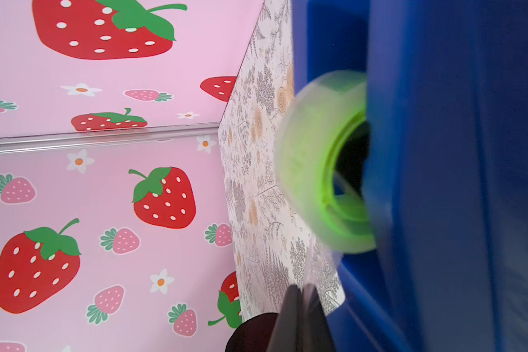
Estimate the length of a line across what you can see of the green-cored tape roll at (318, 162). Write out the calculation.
Real span ≈ 4.2 cm
Opposite edges: (319, 77), (327, 246)
Span in the image = √((327 - 319)² + (246 - 77)²) = 169 px
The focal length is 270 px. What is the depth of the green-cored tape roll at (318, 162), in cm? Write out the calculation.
Distance from the camera = focal length · real span / span in the image = 270 · 4.2 / 169 = 6.7 cm
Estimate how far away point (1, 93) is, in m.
0.497
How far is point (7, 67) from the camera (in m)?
0.429
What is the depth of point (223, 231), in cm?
86.7
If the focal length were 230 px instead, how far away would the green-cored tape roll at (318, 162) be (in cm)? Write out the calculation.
Distance from the camera = focal length · real span / span in the image = 230 · 4.2 / 169 = 5.7 cm
